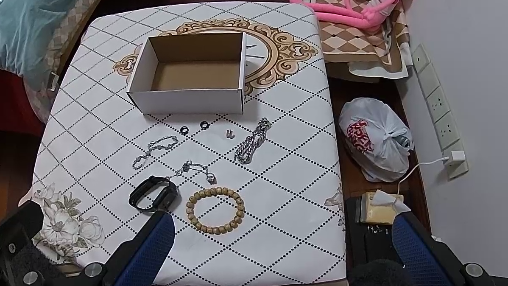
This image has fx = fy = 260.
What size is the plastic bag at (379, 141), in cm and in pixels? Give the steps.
Real size ≈ 31.4 cm
Opposite edges: (352, 99), (402, 177)
Size in pixels = √((402 − 352)² + (177 − 99)²) = 93 px
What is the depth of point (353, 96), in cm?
97.1
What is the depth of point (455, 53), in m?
0.59
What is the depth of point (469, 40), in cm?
52.4
